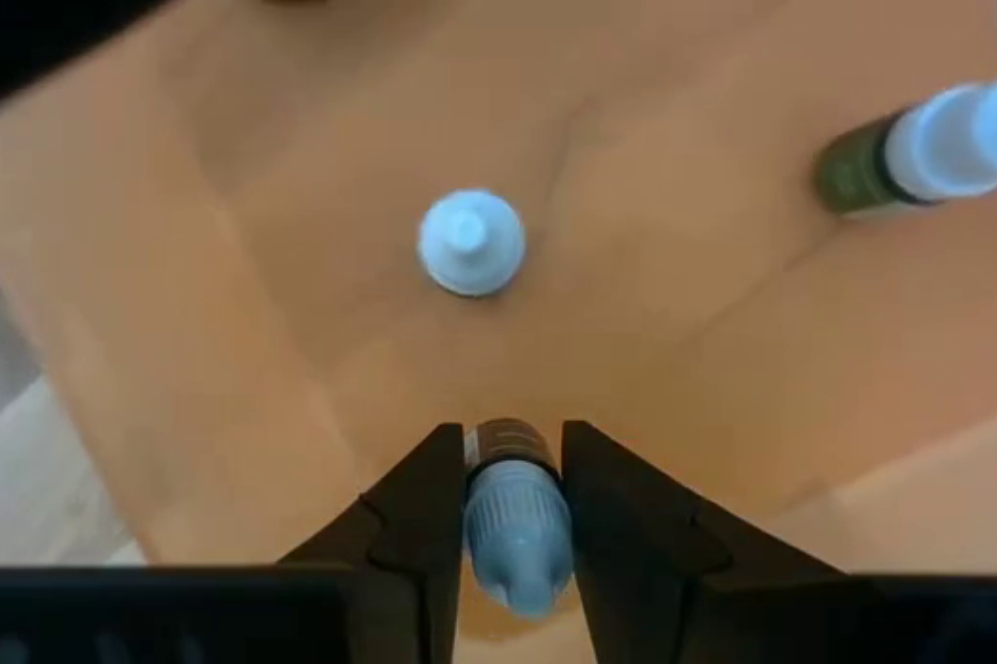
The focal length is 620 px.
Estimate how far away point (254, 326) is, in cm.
14.8
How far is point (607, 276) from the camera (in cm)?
14.7
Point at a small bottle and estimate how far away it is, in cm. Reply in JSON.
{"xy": [929, 156], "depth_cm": 10.8}
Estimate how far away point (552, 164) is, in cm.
14.5
